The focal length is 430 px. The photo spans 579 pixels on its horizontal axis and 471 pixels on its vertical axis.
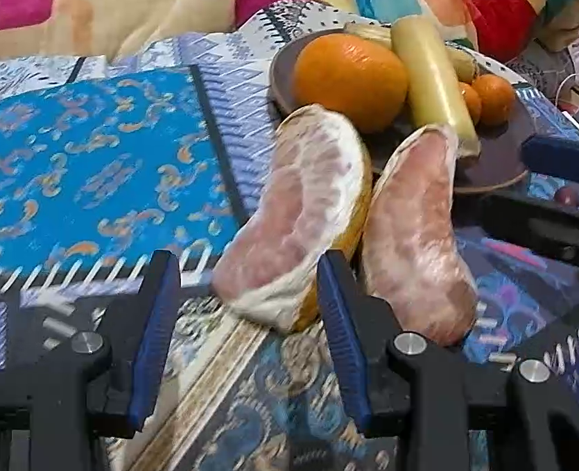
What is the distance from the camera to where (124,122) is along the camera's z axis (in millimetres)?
241

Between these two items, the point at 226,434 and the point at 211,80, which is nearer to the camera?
the point at 226,434

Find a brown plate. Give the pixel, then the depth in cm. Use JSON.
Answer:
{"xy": [499, 151], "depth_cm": 25.8}

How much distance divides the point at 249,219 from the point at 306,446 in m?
0.101

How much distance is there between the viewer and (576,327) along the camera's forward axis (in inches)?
7.35

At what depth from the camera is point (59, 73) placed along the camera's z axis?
34.5 centimetres

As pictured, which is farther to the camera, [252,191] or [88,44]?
[88,44]

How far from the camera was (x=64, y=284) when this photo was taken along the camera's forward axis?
0.169m

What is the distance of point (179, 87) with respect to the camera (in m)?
0.273

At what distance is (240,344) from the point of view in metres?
0.168

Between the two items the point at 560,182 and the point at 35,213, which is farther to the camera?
the point at 560,182

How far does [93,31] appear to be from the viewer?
0.392 m

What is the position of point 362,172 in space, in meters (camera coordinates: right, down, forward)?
(0.032, -0.027, 0.184)

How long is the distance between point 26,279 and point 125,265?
4.8cm

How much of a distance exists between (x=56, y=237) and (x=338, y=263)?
0.462 feet

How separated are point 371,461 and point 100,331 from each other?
0.365ft

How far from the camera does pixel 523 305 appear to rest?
0.195 metres

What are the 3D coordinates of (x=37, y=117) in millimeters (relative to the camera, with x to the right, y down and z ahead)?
(-160, -70, 229)
